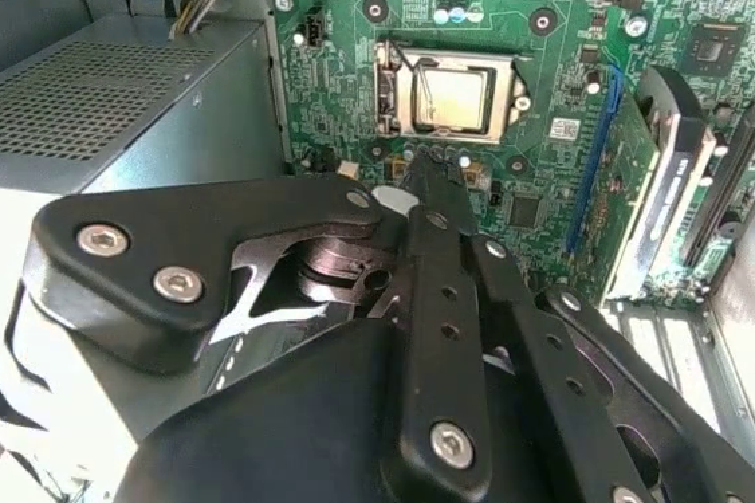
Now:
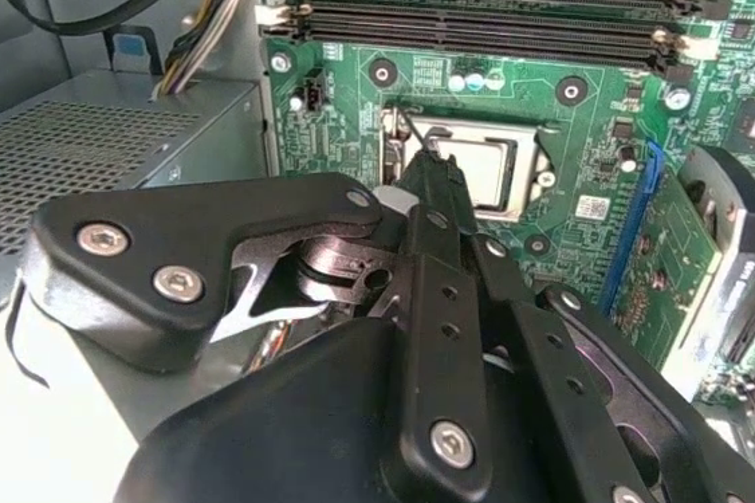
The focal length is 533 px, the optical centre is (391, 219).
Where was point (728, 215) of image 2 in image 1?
[667, 120]
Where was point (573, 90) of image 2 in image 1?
[544, 21]
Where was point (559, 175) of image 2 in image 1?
[534, 99]
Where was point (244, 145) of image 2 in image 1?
[253, 79]
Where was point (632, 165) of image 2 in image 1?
[596, 87]
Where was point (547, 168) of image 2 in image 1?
[523, 93]
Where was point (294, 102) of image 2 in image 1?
[297, 38]
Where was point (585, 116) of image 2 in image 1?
[555, 44]
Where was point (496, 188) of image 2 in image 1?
[479, 113]
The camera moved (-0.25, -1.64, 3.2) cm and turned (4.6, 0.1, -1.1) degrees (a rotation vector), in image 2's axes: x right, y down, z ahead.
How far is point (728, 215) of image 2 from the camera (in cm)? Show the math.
Same point in image 1: (667, 120)
Lens distortion: small
With the camera's turn undone = (667, 120) rotated by (-4.6, -0.1, 1.1) degrees = (664, 169)
Shift in x = 664 − 728 = -64 px
Pixels from centre = 664 − 391 = 273 px
Depth = (focal length × move right − pixels from centre × move ahead) / shift = (533 × (-0.25) − 273 × 3.2) / (-64) = (-133.25 − 873.6) / (-64) = -1006.85 / (-64) = 15.7 cm
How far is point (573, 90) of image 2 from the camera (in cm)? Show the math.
Same point in image 1: (544, 21)
Lens distortion: small
With the camera's turn undone = (544, 21) rotated by (-4.6, -0.1, 1.1) degrees = (542, 71)
Shift in x = 542 − 573 = -31 px
Pixels from centre = 542 − 391 = 151 px
Depth = (focal length × move right − pixels from centre × move ahead) / shift = (533 × (-0.25) − 151 × 3.2) / (-31) = (-133.25 − 483.2) / (-31) = -616.45 / (-31) = 19.9 cm
